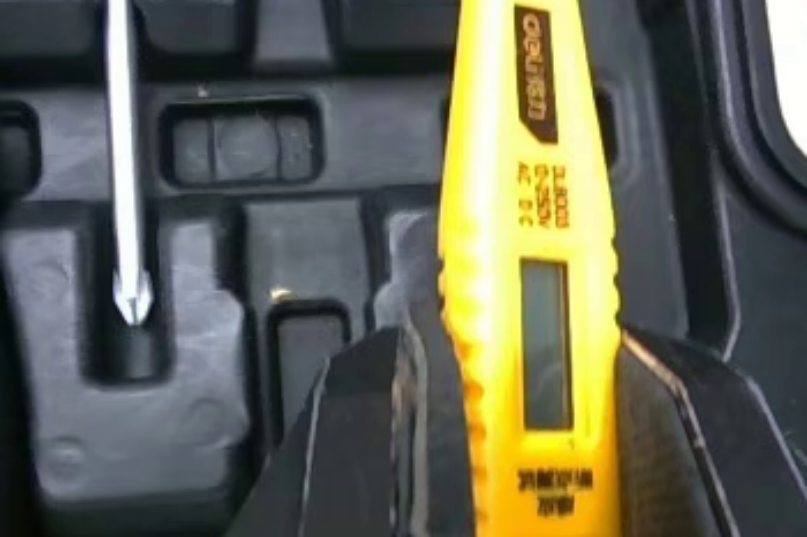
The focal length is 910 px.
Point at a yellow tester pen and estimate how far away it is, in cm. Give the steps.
Position in the image: (526, 252)
Edges: (442, 314), (615, 304)
Apparent span = √((615 - 442)² + (314 - 304)²) = 173 px
Actual span ≈ 1.8 cm
Depth = focal length × actual span / apparent span = 910 × 1.8 / 173 = 9.5 cm
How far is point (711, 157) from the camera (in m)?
0.132
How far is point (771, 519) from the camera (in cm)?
6.4
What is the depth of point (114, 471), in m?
0.120
